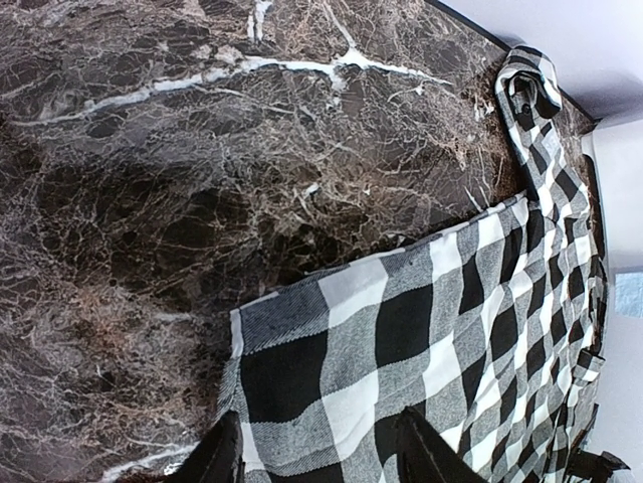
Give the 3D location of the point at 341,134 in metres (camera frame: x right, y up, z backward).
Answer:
(0.016, 0.062, -0.191)

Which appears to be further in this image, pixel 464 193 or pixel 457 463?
pixel 464 193

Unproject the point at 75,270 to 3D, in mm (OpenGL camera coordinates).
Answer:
(-101, -12, -123)

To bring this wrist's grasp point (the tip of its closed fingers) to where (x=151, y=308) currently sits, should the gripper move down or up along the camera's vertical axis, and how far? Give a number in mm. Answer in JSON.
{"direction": "up", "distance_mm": 25}

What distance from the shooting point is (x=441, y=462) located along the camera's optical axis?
63 millimetres

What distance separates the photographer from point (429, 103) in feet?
0.76

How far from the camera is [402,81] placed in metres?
0.22

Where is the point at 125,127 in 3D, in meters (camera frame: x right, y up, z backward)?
(-0.084, 0.051, -0.132)

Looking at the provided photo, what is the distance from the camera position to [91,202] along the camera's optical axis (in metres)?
0.13

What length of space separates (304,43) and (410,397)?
0.22 metres

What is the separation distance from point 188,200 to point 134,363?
0.258ft

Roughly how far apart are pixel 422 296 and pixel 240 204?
11.0 cm

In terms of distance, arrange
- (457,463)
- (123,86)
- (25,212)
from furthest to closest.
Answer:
(123,86)
(25,212)
(457,463)

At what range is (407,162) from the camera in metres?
0.22

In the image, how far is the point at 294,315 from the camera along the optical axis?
0.483 ft

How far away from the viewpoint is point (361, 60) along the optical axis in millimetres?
199

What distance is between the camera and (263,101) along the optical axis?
0.546ft

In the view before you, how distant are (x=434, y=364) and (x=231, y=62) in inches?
8.36

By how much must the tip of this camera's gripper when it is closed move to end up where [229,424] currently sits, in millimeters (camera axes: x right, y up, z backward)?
(-26, 3, 6)

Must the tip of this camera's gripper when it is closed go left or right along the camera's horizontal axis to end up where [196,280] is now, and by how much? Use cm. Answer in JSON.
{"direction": "left", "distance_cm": 5.6}

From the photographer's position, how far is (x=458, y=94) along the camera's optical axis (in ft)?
0.83

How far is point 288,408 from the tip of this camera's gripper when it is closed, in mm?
59

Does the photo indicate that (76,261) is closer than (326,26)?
Yes

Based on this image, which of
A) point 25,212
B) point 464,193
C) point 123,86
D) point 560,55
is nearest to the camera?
point 25,212

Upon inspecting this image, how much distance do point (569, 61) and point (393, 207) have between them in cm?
42.8

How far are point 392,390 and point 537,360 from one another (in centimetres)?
26.0

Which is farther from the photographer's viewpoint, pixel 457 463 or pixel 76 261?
pixel 76 261
